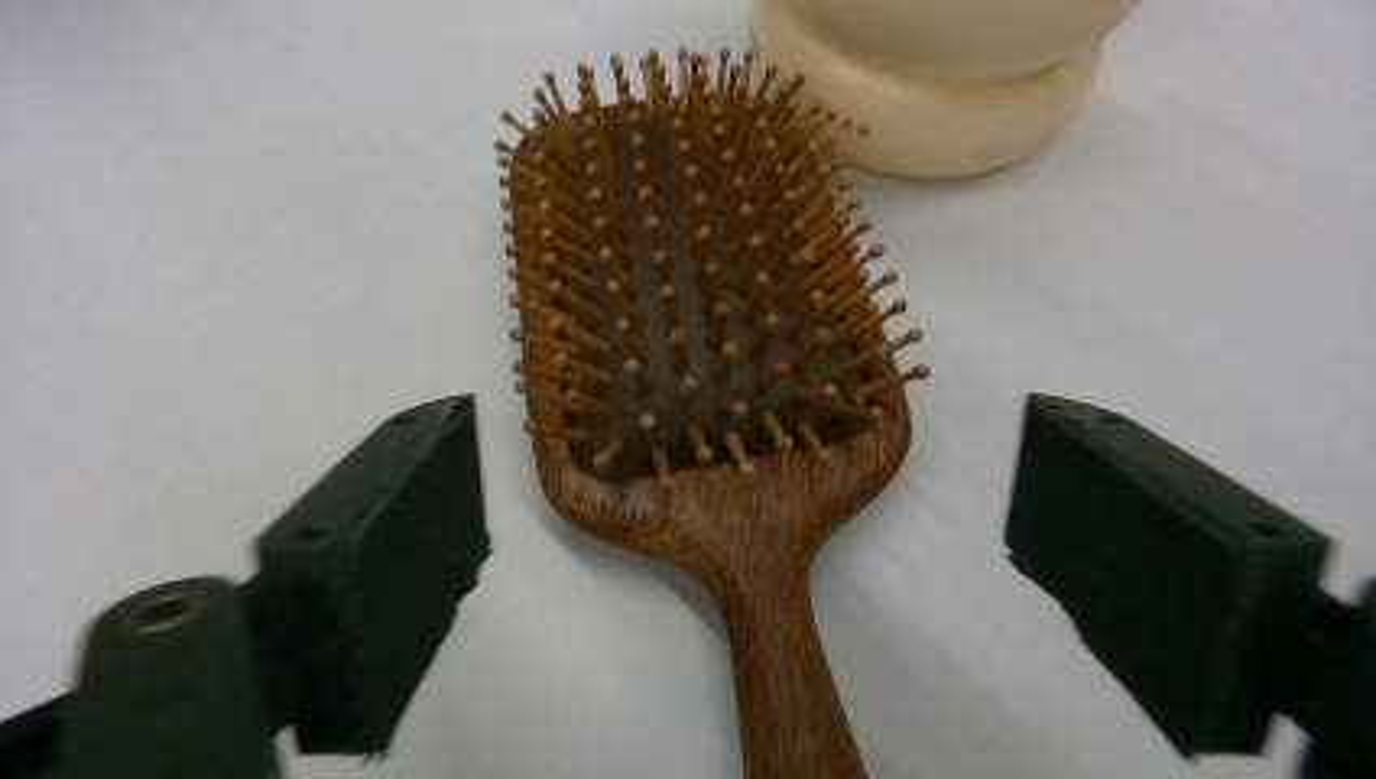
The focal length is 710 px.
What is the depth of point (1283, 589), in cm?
6.2
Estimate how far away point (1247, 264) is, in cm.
19.2
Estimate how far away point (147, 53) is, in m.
0.237
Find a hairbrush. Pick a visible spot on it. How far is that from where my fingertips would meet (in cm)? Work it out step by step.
Where the fingertips would meet: at (742, 443), depth ~ 11.2 cm
Hairbrush: at (715, 374), depth ~ 15.0 cm
Ahead = object depth - fingertip depth = 15.0 - 11.2 = 3.8 cm
Right of the fingertips ~ -0.3 cm
Down from the fingertips ~ -1.2 cm
Straight-line distance = sqrt(ahead**2 + right**2 + down**2) = sqrt(3.8**2 + (-0.3)**2 + (-1.2)**2) = 4.0 cm
